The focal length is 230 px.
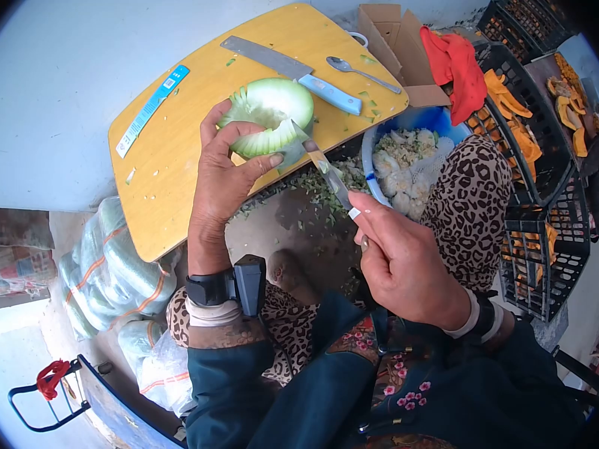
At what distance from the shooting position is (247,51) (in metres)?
0.366

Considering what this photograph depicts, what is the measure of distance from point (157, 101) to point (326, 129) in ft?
1.228

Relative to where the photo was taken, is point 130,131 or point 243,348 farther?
point 130,131

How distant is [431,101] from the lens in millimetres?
424

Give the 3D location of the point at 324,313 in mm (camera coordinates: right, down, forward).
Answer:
(43, 146, 358)

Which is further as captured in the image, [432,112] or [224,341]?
[432,112]

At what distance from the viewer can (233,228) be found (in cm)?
67.6

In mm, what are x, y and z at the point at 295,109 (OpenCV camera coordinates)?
(-4, -138, 250)

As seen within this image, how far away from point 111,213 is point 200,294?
517mm

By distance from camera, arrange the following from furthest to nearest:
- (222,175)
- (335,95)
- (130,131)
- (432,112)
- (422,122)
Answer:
(422,122), (432,112), (130,131), (335,95), (222,175)

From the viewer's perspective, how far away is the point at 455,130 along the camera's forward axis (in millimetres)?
499

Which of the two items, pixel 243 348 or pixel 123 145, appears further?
pixel 123 145

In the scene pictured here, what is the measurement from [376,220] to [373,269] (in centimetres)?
4.3

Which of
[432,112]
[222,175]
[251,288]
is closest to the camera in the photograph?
[222,175]

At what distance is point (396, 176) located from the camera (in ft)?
1.791

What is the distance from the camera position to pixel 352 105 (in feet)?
1.053

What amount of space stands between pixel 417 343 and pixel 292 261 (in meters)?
0.444

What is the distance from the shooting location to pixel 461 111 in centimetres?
39.0

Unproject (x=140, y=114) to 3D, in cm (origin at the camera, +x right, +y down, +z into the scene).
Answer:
(-35.7, -25.5, 38.6)

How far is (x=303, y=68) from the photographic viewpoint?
34.5 cm

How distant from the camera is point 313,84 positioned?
33.2cm

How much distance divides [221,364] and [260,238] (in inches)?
18.13

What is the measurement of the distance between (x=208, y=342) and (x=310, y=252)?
44.7 cm
